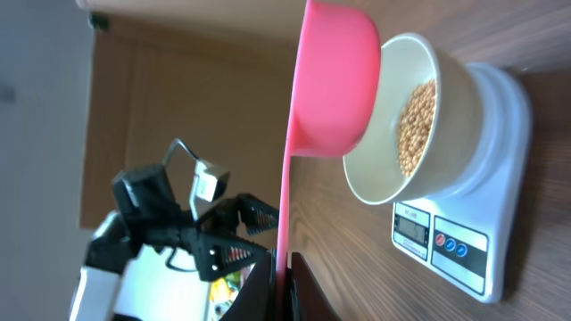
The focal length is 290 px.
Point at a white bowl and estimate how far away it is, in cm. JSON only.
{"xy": [415, 63], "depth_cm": 30.2}
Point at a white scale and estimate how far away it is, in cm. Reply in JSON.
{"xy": [452, 224], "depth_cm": 28.3}
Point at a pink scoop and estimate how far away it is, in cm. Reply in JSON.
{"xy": [337, 63], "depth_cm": 11.3}
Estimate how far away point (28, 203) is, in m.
2.474
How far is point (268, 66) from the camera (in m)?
1.036
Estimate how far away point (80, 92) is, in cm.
248.9
